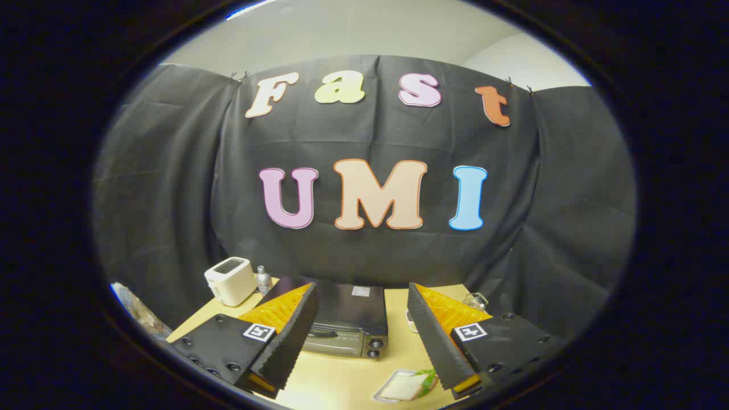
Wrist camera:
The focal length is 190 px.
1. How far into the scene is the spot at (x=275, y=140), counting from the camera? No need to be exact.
That's 71 centimeters.
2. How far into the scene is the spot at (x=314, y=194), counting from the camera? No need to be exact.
That's 74 centimeters.
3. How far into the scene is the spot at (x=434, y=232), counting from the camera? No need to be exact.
That's 75 centimeters.
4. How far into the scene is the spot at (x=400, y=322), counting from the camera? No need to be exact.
That's 56 centimeters.
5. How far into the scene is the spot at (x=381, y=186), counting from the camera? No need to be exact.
That's 72 centimeters.
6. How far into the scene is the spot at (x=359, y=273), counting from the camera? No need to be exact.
That's 80 centimeters.
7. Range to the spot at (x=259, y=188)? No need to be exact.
Its depth is about 75 centimeters.
